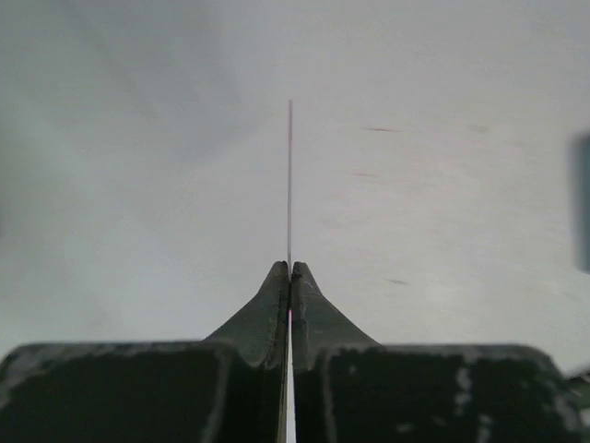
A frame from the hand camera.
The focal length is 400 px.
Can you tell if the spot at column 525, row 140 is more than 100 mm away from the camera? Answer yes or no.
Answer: yes
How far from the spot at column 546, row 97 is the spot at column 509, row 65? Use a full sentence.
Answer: The distance of the spot at column 509, row 65 from the spot at column 546, row 97 is about 3.0 cm.
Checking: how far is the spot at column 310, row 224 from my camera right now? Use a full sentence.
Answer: The spot at column 310, row 224 is at a depth of 26.4 cm.
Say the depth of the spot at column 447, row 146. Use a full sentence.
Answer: The distance from the camera to the spot at column 447, row 146 is 23.5 cm.
